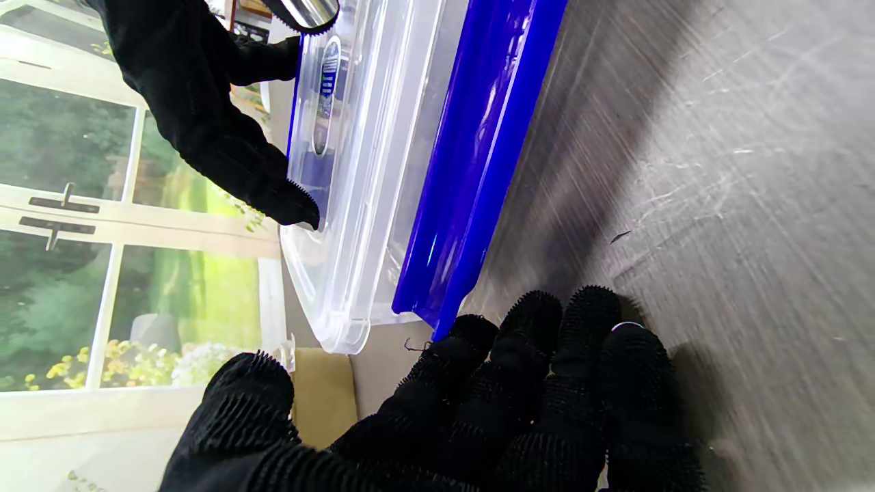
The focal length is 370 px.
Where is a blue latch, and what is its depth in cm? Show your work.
Position in the image: (472, 157)
Edge pixels: (433, 149), (514, 173)
Size in the image = √((514 - 433)² + (173 - 149)²) = 84 px
Real size ≈ 2.8 cm
Distance from the camera = focal length × real size / size in the image = 370 × 2.8 / 84 = 12.3 cm
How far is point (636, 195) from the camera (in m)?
0.12
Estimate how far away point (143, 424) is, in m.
0.41
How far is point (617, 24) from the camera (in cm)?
12.3
